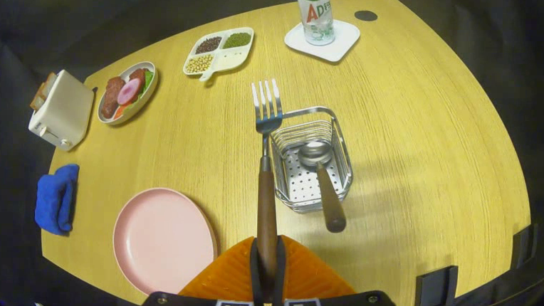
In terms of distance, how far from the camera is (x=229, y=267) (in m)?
0.103

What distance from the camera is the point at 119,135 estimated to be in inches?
17.96

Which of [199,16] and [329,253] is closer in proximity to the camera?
[329,253]

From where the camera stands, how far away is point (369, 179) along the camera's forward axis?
28.2cm

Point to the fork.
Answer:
(266, 166)

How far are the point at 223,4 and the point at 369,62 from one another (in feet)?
1.589

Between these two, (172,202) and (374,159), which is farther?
(172,202)

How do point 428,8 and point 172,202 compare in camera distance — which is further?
point 428,8

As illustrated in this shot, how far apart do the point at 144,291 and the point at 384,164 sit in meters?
0.422

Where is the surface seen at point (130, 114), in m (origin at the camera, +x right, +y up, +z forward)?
(-0.316, 0.096, 0.447)

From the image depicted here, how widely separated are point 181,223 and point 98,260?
0.255 m

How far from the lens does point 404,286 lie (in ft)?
0.667

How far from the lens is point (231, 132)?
1.243ft

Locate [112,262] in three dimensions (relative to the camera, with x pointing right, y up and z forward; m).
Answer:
(-0.300, -0.241, 0.318)

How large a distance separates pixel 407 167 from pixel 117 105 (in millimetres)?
634

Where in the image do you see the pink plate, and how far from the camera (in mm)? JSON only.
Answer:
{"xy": [161, 238], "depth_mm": 315}

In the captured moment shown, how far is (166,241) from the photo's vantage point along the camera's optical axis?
1.021ft

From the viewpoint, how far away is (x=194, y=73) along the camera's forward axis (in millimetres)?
455

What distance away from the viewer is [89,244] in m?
0.347

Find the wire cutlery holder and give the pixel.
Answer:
[297,188]
